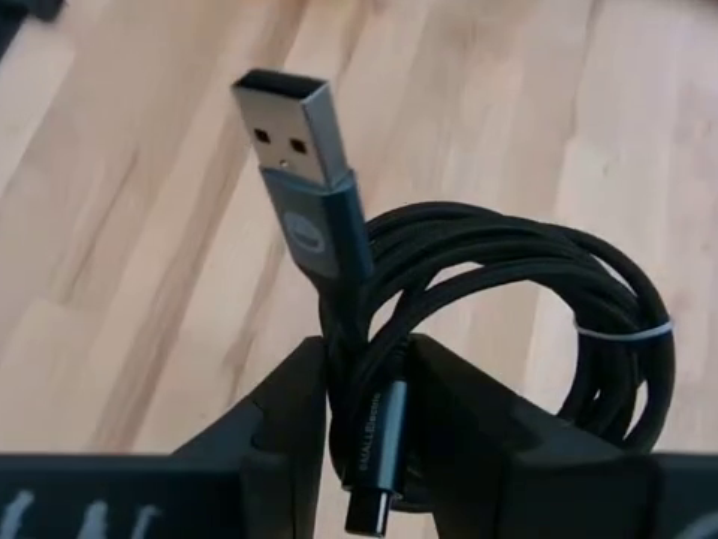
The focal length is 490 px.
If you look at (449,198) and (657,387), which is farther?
(449,198)

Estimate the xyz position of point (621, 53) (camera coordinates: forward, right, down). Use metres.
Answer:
(0.432, 0.221, -0.184)

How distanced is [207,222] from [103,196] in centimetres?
6.9

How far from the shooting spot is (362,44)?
1.235ft

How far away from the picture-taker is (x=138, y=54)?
0.332m

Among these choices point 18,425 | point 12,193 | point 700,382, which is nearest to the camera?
point 18,425

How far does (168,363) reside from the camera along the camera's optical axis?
287 mm

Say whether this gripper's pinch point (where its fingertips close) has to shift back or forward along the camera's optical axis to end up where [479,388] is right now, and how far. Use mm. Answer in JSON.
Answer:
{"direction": "back", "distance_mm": 30}

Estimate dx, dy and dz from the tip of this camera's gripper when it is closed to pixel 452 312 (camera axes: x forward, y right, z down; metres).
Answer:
(0.230, 0.063, 0.010)

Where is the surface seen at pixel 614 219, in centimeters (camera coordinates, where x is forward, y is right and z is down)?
(38.9, 19.4, -3.8)

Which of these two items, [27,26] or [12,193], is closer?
[12,193]

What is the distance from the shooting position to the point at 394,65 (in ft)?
1.242

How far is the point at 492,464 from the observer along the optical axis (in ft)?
0.207

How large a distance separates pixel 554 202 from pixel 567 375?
12.7cm

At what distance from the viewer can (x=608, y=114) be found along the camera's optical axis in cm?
41.3

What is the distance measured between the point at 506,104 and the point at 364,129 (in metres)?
0.120

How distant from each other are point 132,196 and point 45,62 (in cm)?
11.8

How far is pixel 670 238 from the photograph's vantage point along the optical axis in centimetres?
39.6

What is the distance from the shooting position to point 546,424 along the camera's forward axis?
6.8 cm

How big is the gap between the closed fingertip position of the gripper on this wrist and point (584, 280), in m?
0.052

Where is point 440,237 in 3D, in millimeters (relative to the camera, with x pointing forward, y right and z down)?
(103, 17, -7)

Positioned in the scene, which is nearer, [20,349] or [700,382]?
[20,349]

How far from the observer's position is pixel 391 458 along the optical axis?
0.090 m

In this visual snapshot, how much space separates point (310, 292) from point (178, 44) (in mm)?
206

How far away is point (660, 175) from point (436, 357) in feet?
1.309

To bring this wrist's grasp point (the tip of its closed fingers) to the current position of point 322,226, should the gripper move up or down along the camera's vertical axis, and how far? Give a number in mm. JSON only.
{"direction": "up", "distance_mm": 27}

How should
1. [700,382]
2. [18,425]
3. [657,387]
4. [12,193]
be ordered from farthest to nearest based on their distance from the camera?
1. [700,382]
2. [12,193]
3. [18,425]
4. [657,387]
